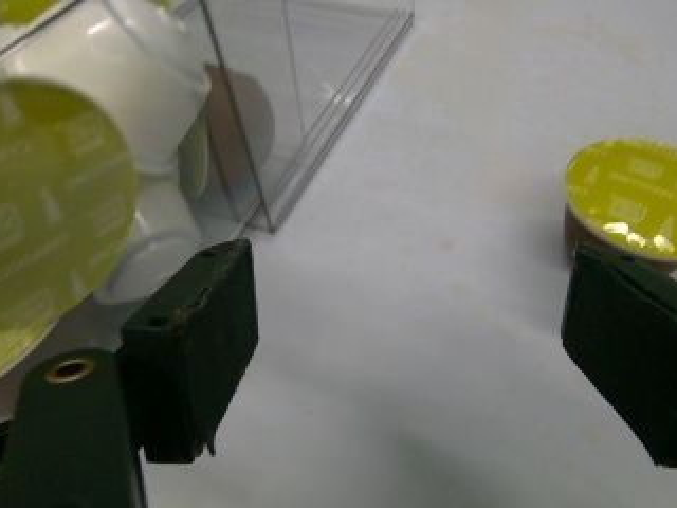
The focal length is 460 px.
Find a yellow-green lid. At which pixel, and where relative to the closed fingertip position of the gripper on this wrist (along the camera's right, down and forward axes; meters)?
(652,195), offset (0.084, -0.027, 0.029)

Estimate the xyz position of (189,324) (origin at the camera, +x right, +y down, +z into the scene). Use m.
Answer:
(-0.022, 0.011, 0.070)

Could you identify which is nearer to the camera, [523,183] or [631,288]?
[631,288]

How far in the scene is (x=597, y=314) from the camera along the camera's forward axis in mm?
85

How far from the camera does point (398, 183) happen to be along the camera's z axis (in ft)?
0.661

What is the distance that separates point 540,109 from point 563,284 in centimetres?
10.7

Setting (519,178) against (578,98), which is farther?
(578,98)

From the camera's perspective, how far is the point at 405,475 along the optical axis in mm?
132

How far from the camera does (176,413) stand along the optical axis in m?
0.070

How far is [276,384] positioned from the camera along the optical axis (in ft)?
0.496

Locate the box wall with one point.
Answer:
[273,117]

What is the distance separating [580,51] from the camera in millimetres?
256

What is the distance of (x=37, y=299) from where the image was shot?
0.350ft

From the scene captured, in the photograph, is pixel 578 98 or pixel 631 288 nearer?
pixel 631 288

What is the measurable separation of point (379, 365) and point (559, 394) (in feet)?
0.191

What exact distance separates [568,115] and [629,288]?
6.96 inches

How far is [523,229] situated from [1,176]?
0.543 feet

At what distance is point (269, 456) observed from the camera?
0.453 feet

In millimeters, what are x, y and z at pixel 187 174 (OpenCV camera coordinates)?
(-51, -27, 160)
